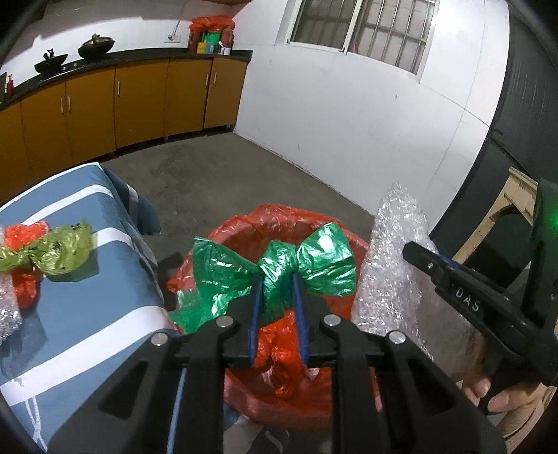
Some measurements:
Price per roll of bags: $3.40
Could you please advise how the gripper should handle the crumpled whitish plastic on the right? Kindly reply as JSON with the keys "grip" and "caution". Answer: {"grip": "Pinch a gathered fold gently but firmly", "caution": "Move slowly so the thin material does not tear or snag"}
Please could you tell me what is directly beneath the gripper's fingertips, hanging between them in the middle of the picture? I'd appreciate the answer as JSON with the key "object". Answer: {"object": "crumpled green plastic, like a bag or wrapper"}
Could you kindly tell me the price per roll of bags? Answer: $3.40
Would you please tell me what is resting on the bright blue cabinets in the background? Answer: The cabinets are brown, not bright blue.
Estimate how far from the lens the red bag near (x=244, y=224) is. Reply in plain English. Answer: It's 27.7cm away.
